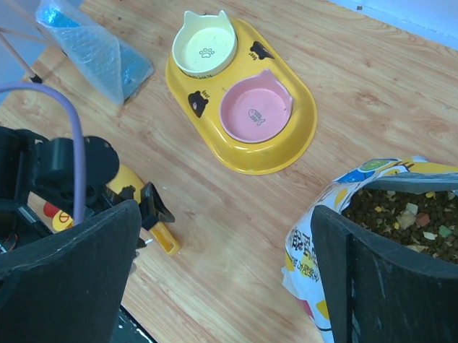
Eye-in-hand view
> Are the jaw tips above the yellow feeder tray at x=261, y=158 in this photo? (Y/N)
N
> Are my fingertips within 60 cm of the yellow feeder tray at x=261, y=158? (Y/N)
Y
